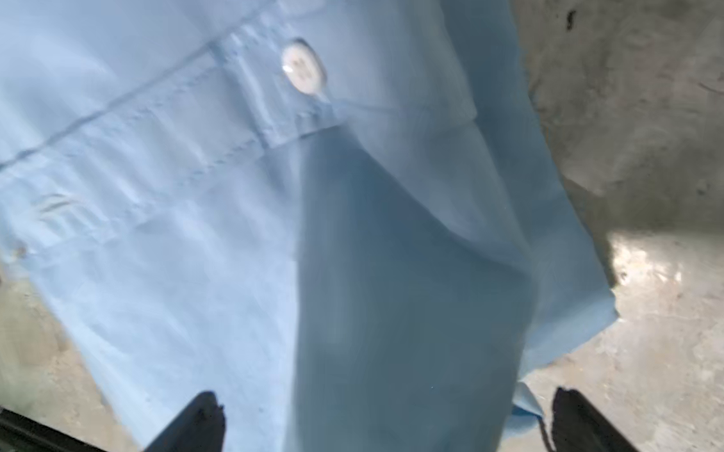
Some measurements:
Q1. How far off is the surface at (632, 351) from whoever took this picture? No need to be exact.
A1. 0.14m

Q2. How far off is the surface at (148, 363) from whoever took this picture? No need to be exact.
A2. 0.16m

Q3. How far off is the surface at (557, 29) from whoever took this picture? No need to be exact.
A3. 0.11m

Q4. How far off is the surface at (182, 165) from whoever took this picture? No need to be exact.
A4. 0.12m

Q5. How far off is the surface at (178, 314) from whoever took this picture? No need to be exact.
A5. 0.14m

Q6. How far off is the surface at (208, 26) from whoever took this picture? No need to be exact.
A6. 0.10m

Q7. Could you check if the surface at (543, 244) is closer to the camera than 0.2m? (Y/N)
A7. Y

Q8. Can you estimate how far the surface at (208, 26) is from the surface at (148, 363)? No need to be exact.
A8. 0.11m

